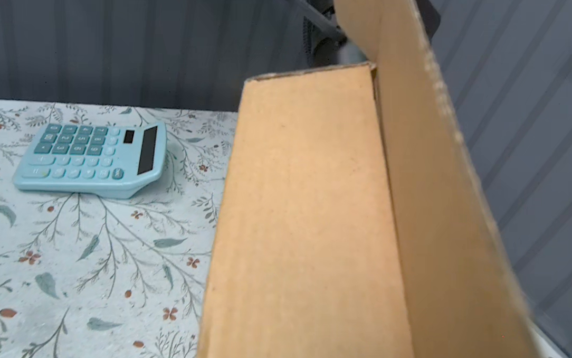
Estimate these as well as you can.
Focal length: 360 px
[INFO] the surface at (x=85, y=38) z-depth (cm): 55.2
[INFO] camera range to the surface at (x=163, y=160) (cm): 43.5
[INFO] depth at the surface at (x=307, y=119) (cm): 11.6
